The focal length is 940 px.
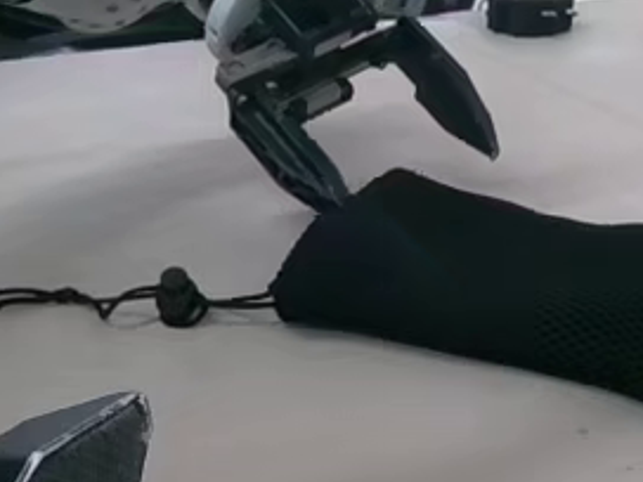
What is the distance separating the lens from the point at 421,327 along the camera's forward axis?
30.8cm

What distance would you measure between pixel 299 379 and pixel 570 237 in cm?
11.9

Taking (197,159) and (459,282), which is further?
(197,159)

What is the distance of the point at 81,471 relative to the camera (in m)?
0.082

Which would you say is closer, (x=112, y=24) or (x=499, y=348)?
(x=499, y=348)

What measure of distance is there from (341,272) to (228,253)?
0.072 m

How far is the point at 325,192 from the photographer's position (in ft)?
1.276

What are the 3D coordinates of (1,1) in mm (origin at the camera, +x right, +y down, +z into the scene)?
(-130, -97, 395)

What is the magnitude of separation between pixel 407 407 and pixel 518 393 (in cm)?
3.5

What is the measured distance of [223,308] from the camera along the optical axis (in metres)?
0.338

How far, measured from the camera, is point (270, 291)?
326 millimetres

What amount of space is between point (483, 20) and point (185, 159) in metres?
0.370

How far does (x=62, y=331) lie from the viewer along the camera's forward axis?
329 mm

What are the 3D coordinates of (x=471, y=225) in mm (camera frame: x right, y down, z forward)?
(57, -5, 349)

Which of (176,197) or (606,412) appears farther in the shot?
(176,197)

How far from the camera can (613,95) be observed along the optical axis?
0.554 m

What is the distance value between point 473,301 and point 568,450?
0.224ft

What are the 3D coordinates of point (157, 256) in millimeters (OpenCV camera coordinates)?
(-65, 7, 377)

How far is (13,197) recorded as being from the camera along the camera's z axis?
0.438 meters

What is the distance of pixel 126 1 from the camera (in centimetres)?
41.9

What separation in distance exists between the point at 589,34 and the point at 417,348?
46.7 centimetres
